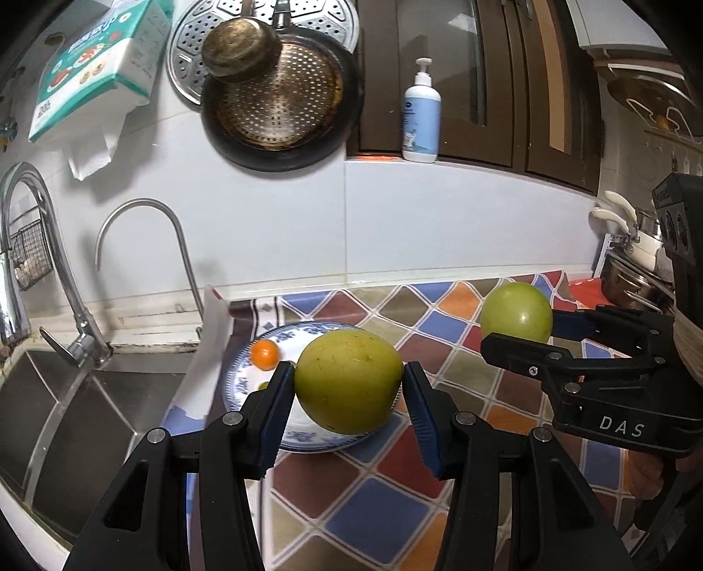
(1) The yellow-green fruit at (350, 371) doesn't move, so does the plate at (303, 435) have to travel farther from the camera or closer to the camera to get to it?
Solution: Closer.
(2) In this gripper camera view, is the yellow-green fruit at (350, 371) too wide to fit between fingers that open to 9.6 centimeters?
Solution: No.
